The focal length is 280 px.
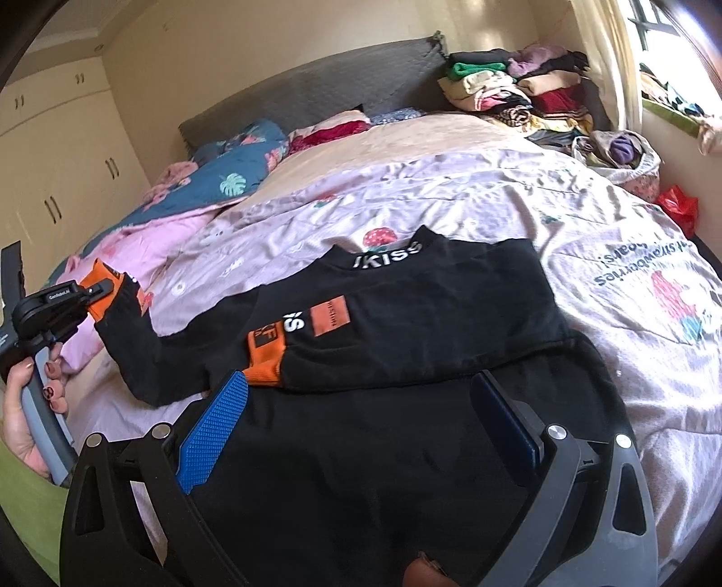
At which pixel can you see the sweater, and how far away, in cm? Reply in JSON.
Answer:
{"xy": [406, 325], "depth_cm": 26.8}

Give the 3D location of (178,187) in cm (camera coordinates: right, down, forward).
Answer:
(-67.6, -40.6, 82.2)

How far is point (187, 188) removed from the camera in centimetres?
82.1

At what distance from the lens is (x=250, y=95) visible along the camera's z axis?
153.8cm

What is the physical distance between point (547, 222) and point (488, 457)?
344 millimetres

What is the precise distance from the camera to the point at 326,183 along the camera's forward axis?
1.991 ft

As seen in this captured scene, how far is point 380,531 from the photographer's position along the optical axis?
138 mm

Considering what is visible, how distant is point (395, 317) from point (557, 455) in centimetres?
23.0

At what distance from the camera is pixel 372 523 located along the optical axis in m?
0.142

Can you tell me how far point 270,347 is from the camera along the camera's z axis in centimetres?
29.0

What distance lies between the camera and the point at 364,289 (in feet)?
1.048

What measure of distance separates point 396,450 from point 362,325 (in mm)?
134

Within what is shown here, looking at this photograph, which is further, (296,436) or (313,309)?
(313,309)

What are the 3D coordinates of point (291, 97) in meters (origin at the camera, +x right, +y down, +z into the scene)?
(-0.476, -1.400, 1.552)

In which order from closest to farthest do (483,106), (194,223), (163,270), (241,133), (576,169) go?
1. (576,169)
2. (163,270)
3. (194,223)
4. (483,106)
5. (241,133)

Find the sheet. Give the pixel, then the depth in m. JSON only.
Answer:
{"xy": [519, 194], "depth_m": 0.406}

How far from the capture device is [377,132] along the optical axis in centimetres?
127.4

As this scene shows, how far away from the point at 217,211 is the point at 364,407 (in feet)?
3.192

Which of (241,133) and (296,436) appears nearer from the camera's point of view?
(296,436)
